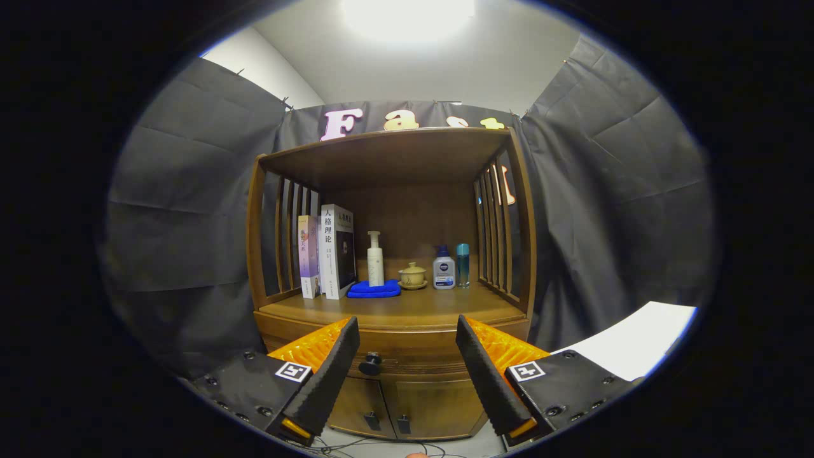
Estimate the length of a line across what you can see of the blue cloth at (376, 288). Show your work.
Real size: about 13.3 cm
Edge pixels: (348, 290), (400, 287)
Apparent size = sqrt((400 - 348)^2 + (290 - 287)^2) = 52 px
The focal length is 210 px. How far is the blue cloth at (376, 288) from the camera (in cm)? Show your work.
Distance = focal length * real size / apparent size = 210 * 13.3 / 52 = 53.7 cm
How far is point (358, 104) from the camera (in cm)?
138.4
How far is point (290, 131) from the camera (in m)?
1.114
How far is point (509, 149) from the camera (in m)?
0.340
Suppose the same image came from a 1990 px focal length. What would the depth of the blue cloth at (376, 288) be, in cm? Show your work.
Distance = focal length * real size / apparent size = 1990 * 13.3 / 52 = 509.0 cm
